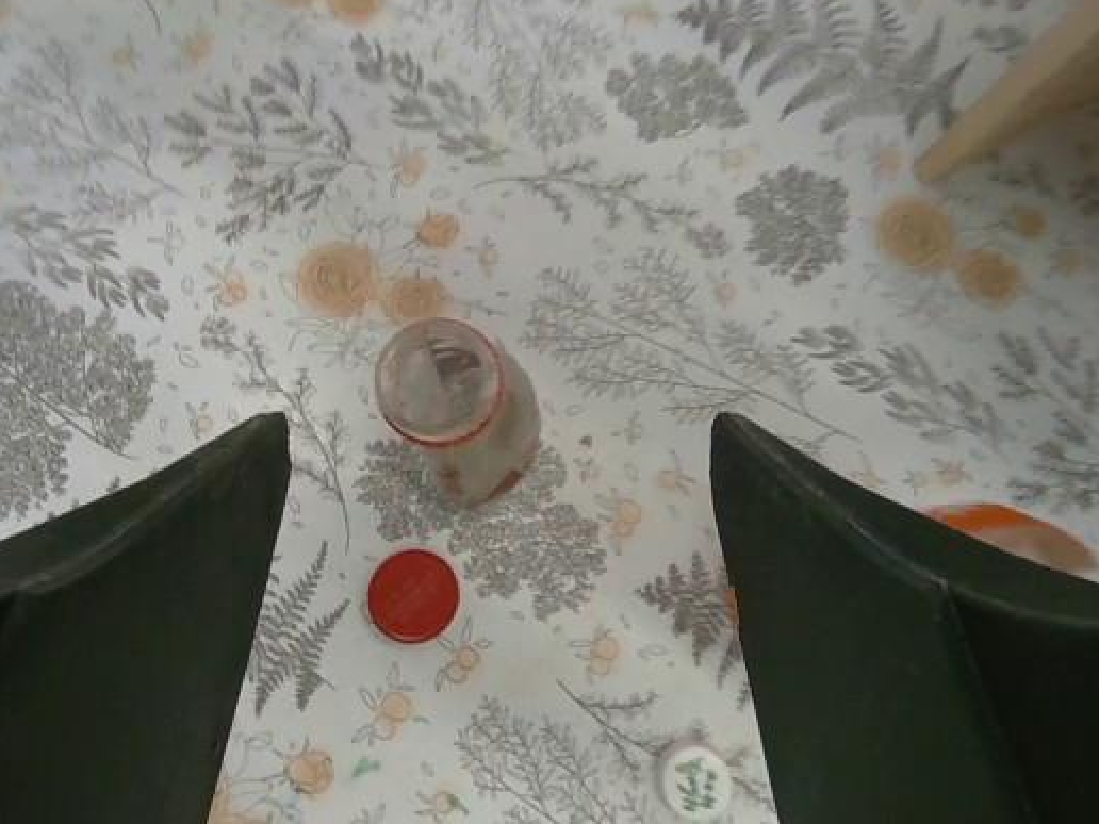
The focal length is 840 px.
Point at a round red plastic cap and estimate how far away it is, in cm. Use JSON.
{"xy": [412, 592], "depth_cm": 36.2}
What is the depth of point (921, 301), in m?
0.407
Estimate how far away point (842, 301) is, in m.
0.407
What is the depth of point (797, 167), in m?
0.427
